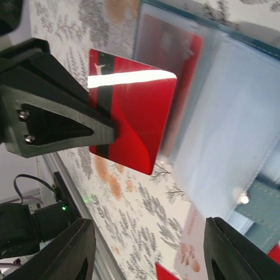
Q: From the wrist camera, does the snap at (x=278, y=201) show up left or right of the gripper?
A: Right
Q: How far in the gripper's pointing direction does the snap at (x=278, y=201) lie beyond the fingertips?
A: 1.7 centimetres
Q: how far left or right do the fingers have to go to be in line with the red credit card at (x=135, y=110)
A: Left 1.2 centimetres
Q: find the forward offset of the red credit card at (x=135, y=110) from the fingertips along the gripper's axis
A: 7.9 centimetres
